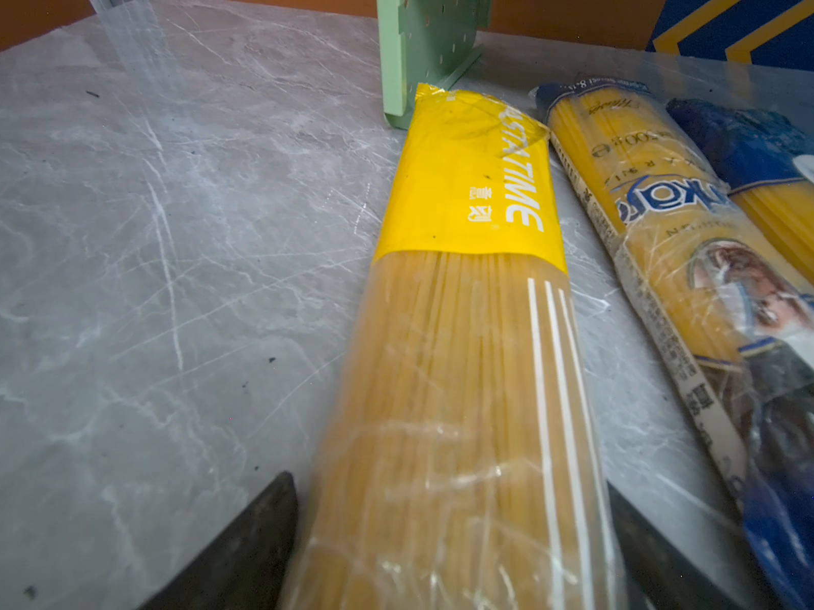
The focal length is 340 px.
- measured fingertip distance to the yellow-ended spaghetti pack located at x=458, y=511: 3 centimetres
